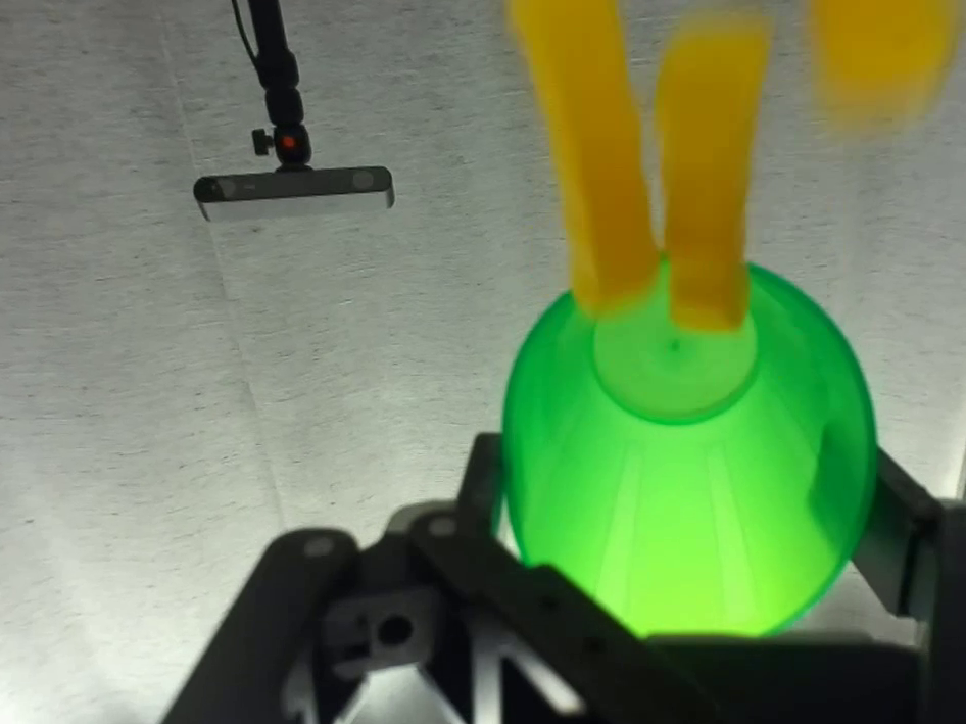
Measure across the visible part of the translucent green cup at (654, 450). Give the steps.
Real size ≈ 7.0 cm
Edges: (503, 450), (876, 450)
Size in pixels = 876 - 503 = 373 px
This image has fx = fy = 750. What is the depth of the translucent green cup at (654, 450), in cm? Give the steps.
Depth = focal length * real size / size in pixels = 750 * 7.0 / 373 = 14.1 cm
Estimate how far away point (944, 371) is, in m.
1.184
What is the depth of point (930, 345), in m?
1.165
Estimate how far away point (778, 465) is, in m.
0.150
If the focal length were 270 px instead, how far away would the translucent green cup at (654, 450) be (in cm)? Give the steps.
Depth = focal length * real size / size in pixels = 270 * 7.0 / 373 = 5.1 cm
